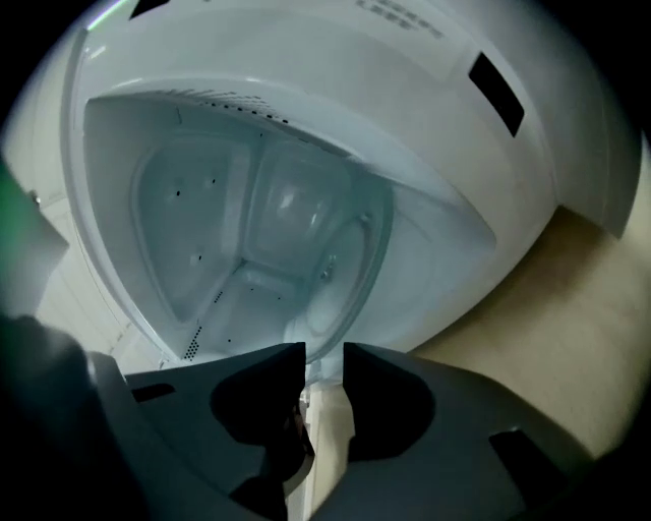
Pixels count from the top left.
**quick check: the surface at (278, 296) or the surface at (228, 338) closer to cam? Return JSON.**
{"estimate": "surface at (228, 338)"}

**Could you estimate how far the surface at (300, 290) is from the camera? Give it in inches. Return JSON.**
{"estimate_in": 14.2}

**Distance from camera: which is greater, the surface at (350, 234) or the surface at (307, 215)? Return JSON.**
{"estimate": "surface at (307, 215)"}

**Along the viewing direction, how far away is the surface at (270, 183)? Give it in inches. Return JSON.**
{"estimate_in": 9.7}

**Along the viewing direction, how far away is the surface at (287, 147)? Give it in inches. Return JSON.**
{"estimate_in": 8.1}

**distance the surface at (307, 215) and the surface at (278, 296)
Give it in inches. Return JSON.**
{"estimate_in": 7.6}

